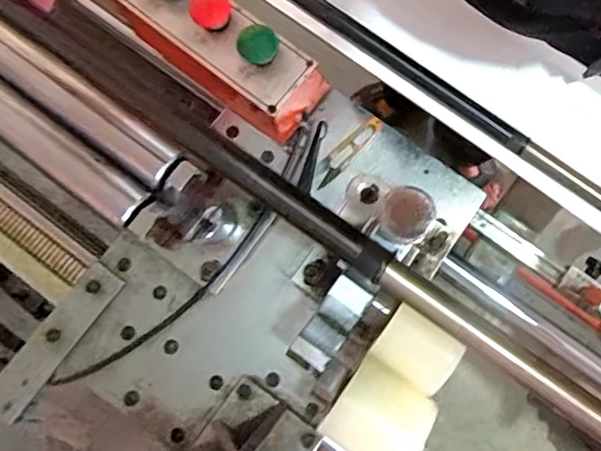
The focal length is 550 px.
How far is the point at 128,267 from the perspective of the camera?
0.65 metres

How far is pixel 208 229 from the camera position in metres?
0.56

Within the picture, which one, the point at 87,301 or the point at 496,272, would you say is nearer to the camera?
the point at 87,301

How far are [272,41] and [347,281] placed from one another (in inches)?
11.66

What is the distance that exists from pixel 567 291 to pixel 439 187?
8.56 inches

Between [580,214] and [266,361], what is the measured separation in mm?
362

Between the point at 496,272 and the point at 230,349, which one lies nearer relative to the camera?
the point at 230,349

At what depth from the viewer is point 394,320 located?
0.45m

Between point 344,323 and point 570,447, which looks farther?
point 570,447

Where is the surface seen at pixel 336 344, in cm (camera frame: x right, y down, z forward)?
(3.5, 9.8, 48.9)

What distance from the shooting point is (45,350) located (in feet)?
2.12

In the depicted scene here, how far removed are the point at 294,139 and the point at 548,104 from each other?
1.818ft

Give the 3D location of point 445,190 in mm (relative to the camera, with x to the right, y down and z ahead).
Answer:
(163, -39, 598)

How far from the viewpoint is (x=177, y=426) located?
0.63 metres

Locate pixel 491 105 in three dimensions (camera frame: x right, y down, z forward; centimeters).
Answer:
(34.7, -21.7, 94.5)

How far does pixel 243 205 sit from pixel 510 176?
3.087ft

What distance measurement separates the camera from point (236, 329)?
62.4 centimetres

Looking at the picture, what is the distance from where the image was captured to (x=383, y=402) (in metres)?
0.44

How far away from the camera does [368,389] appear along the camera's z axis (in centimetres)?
44.2

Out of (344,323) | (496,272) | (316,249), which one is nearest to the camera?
(344,323)

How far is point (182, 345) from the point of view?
63.1 cm

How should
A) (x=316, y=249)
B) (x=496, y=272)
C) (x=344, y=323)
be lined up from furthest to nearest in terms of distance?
1. (x=496, y=272)
2. (x=316, y=249)
3. (x=344, y=323)

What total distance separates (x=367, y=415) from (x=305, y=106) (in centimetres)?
33.2
